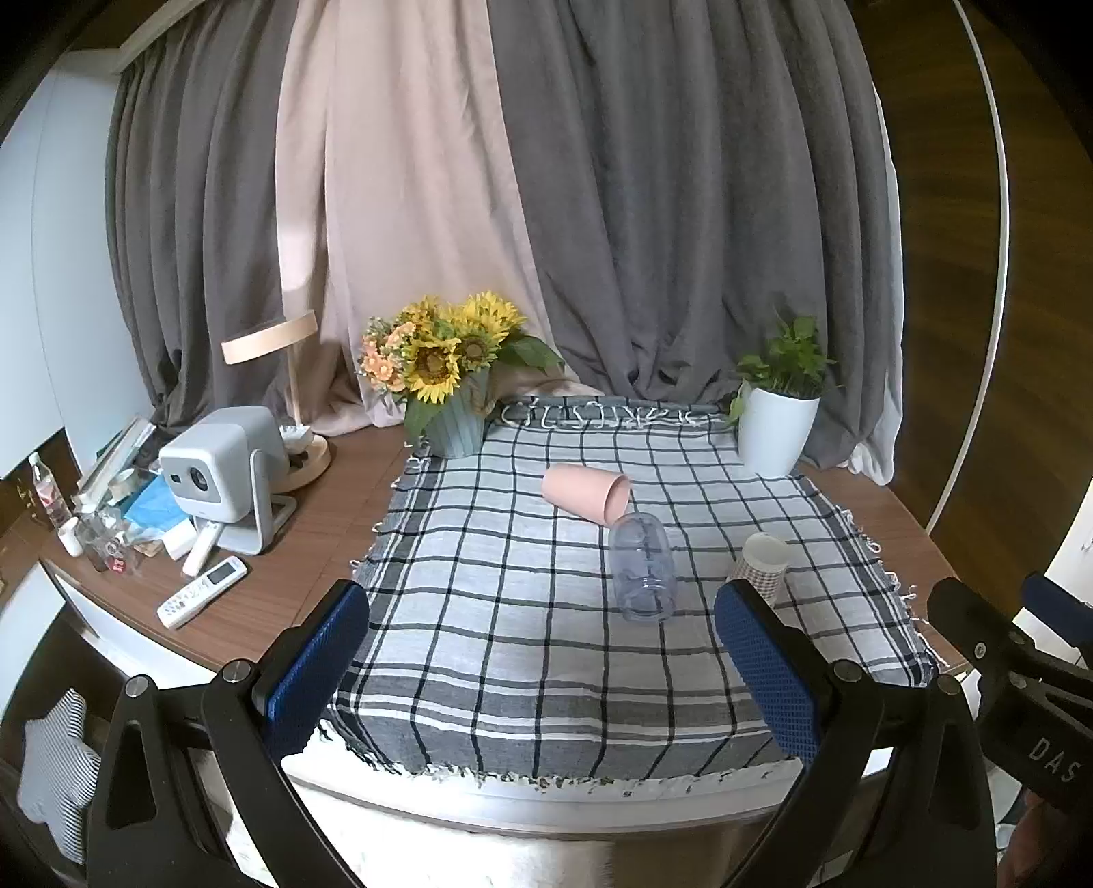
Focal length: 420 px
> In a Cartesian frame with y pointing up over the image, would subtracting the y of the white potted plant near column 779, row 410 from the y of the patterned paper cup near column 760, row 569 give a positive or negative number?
Negative.
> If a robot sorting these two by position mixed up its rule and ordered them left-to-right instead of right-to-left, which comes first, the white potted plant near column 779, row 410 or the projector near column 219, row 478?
The projector.
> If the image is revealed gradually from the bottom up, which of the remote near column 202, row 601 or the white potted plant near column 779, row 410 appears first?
The remote.
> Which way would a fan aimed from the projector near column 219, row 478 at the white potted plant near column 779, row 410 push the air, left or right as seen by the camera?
Right.
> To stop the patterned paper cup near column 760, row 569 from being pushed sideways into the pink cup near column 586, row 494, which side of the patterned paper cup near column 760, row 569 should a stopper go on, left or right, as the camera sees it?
Left.
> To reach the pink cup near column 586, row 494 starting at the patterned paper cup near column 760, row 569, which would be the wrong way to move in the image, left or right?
Right.
